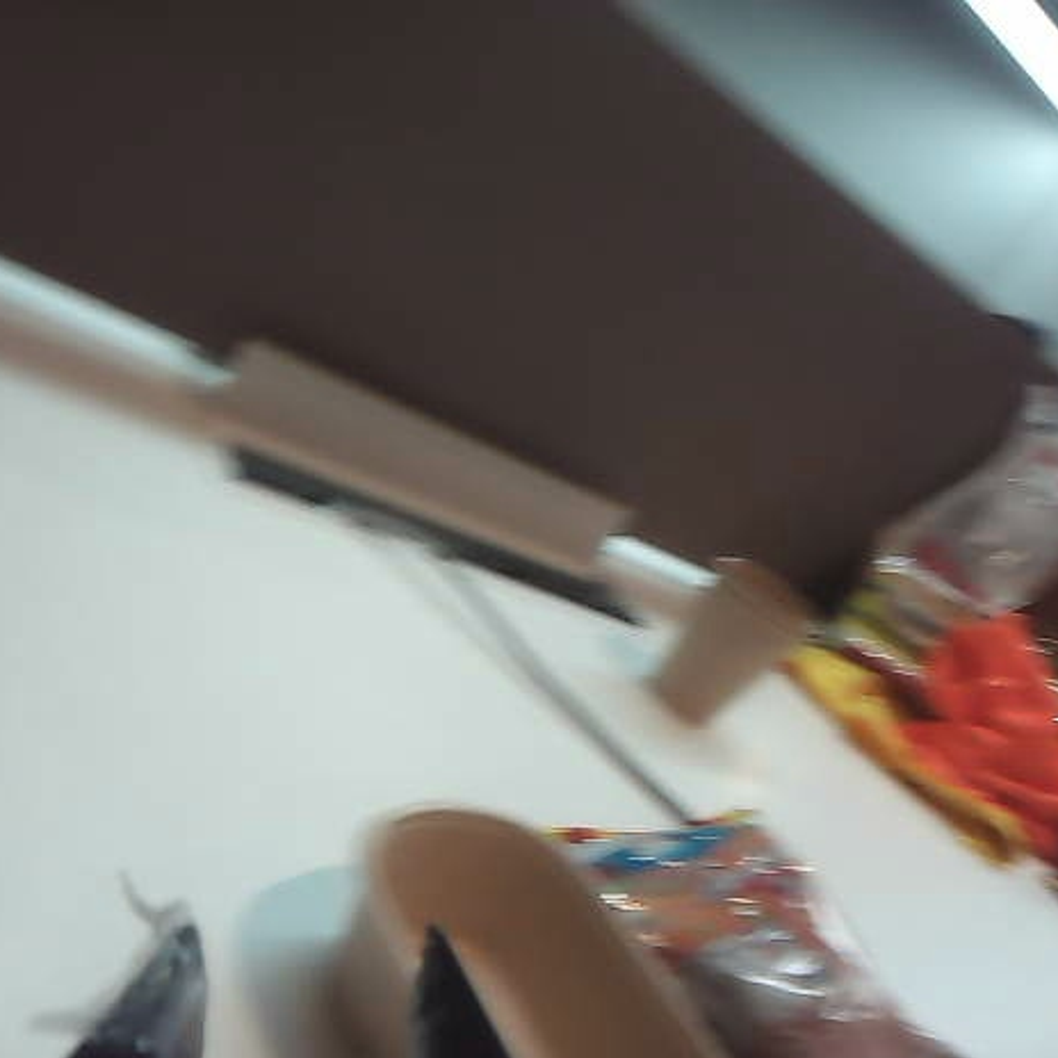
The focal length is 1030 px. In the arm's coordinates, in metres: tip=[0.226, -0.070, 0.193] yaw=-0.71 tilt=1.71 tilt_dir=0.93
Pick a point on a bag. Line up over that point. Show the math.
Bag: at (753, 913)
Going straight down, the gripper lands: below the picture
Gap right in the picture ≈ 0.200 m
Gap up in the picture ≈ 0.229 m
Picture right, in the arm's axes = (cos(yaw), sin(yaw)) = (cos(-0.71), sin(-0.71)) = (0.758, -0.652)
Picture up, in the arm's axes = (-sin(yaw), cos(yaw)) = (0.652, 0.758)
Move = gap right × picture right + gap up × picture up = 0.200 × (0.758, -0.652) + 0.229 × (0.652, 0.758) = (0.301, 0.043) m
New position = tip + move = (0.226, -0.070) + (0.301, 0.043) = (0.527, -0.027) m
Length of the move = √(0.301² + 0.043²) = 0.304 m
Already lined up (within 0.02 m)? 0.304 ≥ 0.02, so no
